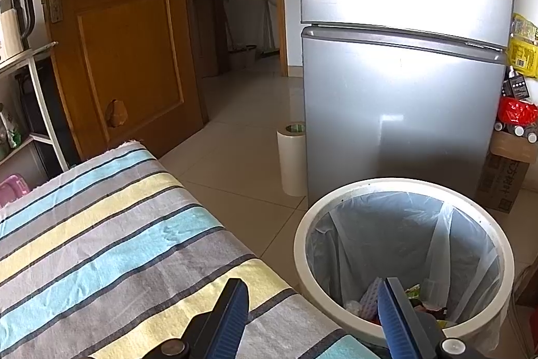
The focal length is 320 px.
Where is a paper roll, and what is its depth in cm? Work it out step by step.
Pixel: (293, 161)
Edges: (290, 123), (293, 196)
Size in pixels = sqrt((293 - 290)**2 + (196 - 123)**2) = 73 px
Actual size ~ 26.7 cm
Distance from the camera = focal length * actual size / size in pixels = 320 * 26.7 / 73 = 117.0 cm
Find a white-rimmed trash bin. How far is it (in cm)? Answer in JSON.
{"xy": [500, 248], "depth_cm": 31.2}
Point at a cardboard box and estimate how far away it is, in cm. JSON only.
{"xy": [508, 171], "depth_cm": 98.2}
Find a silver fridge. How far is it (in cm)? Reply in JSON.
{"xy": [402, 47], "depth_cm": 61.1}
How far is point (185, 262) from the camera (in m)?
0.257
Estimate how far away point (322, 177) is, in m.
0.921
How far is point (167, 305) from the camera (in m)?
0.220
